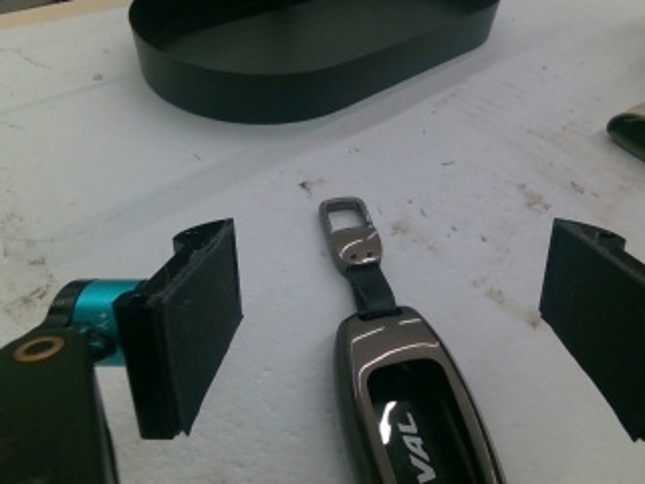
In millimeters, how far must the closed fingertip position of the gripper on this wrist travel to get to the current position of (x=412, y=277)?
73

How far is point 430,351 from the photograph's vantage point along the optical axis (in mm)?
140

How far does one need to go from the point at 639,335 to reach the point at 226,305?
8.0 centimetres

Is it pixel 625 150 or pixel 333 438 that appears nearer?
pixel 333 438

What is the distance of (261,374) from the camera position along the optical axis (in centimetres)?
15.1

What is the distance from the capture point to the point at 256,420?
5.54 inches

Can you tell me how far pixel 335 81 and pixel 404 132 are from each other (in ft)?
0.16

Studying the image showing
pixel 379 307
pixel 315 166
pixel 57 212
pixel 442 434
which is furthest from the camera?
pixel 315 166

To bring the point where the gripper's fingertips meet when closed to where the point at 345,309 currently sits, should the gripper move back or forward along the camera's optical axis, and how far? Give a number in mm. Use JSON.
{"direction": "forward", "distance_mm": 58}

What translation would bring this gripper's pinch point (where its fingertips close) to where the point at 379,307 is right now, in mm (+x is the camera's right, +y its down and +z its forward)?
(3, 16, 44)

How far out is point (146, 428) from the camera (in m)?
0.07

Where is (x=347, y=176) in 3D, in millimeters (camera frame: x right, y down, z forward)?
(13, -33, 223)

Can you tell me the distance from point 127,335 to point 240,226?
12.7 centimetres

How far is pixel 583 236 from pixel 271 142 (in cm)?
18.0

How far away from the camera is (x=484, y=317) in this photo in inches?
6.70

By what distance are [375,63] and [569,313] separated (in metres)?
0.21

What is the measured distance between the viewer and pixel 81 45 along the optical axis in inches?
11.73

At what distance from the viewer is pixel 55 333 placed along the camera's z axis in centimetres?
6.8

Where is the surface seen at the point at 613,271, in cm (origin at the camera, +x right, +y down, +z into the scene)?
(5.5, 0.6, 7.9)

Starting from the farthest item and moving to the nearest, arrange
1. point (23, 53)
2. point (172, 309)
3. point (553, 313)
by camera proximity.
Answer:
1. point (23, 53)
2. point (553, 313)
3. point (172, 309)

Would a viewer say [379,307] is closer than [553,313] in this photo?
No

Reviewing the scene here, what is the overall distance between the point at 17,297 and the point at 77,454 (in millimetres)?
146

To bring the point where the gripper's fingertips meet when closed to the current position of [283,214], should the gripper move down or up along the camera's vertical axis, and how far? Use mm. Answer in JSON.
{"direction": "up", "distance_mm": 20}

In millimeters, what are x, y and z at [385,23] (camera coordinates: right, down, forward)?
(53, -180, 356)

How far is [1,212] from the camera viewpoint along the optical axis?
0.638ft

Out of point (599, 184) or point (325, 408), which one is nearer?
point (325, 408)

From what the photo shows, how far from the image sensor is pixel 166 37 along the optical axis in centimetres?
29.9
